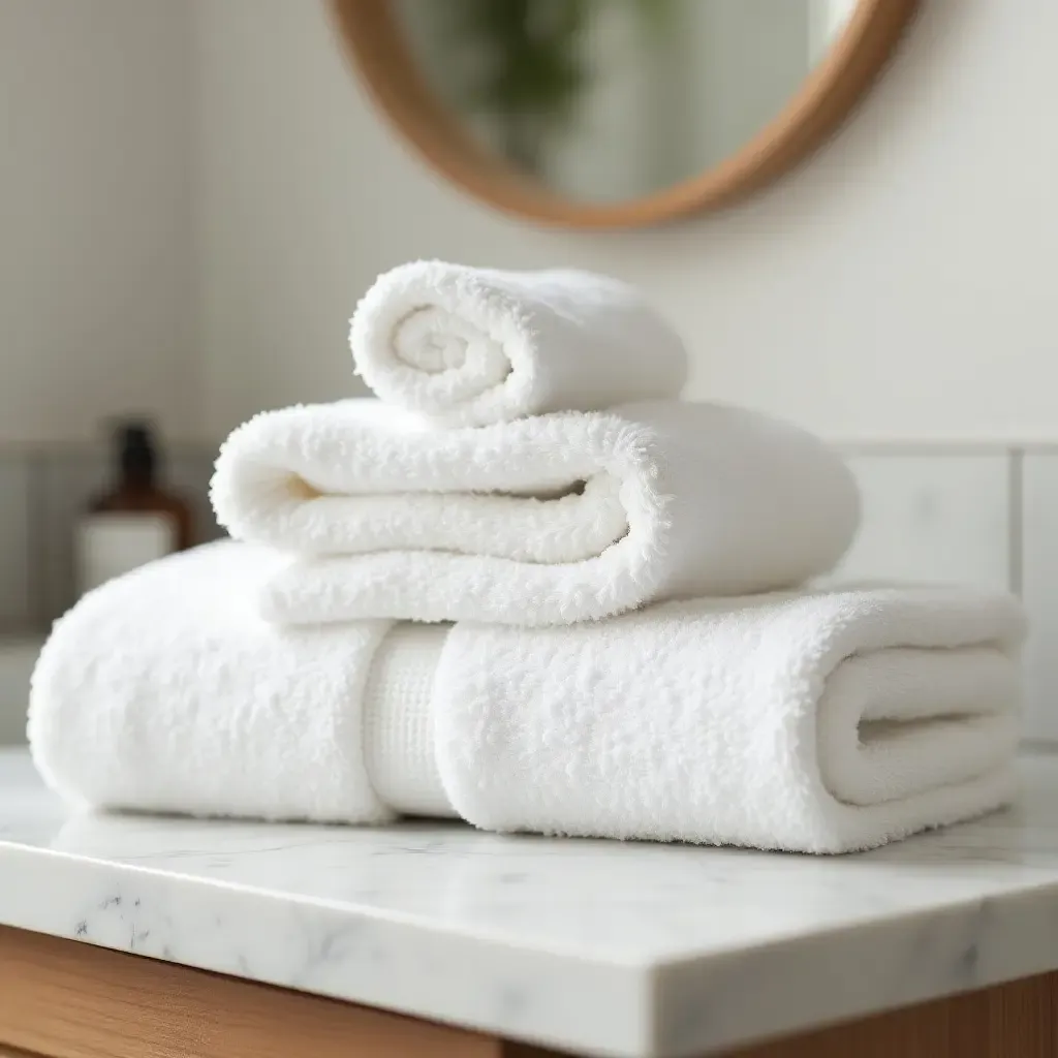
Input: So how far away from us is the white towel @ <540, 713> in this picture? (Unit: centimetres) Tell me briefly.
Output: From the viewpoint of this photo, the white towel @ <540, 713> is 103.2 cm away.
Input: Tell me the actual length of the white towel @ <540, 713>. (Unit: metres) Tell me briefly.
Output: The estimate for the length of the white towel @ <540, 713> is 0.370 m.
